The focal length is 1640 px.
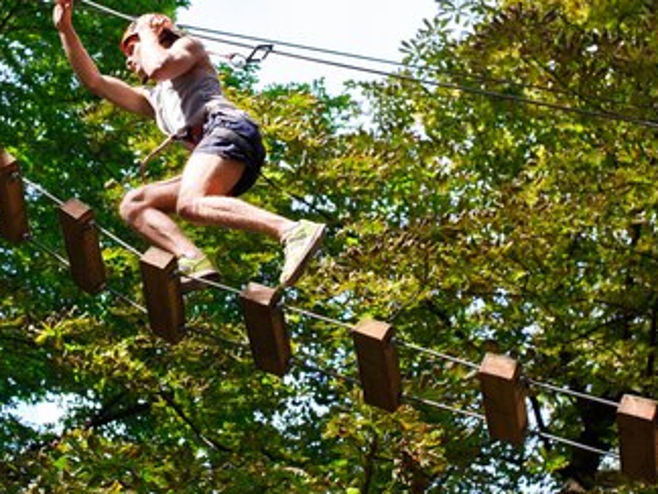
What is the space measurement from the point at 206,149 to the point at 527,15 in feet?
18.4

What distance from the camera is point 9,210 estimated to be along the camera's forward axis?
5.47 meters

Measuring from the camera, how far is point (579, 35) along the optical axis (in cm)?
1053

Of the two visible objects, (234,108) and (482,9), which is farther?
(482,9)

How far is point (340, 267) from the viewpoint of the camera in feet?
31.1

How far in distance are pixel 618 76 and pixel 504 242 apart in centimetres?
137

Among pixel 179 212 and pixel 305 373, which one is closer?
pixel 179 212

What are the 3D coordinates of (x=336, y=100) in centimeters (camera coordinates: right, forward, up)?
(7, 1546, 137)

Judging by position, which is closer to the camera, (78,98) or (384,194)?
(384,194)

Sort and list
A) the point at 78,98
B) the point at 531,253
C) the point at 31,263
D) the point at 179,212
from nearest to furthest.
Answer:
1. the point at 179,212
2. the point at 531,253
3. the point at 31,263
4. the point at 78,98

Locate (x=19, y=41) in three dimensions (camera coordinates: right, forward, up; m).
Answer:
(-2.91, 15.28, 1.93)

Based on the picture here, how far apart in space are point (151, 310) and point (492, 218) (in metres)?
5.07

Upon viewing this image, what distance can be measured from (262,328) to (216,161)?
2.10 feet

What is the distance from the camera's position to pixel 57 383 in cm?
1370

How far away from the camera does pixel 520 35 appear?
34.4 ft

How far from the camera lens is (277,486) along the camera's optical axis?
919 cm

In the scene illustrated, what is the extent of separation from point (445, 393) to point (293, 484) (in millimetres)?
1003

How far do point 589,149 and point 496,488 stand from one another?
239cm

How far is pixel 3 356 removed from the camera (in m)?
11.8

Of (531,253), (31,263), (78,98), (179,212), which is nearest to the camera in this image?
(179,212)

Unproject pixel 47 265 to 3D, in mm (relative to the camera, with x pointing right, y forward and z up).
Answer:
(-2204, 12791, -145)

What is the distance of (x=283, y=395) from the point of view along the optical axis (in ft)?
34.5

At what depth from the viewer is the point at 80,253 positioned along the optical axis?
5363 millimetres
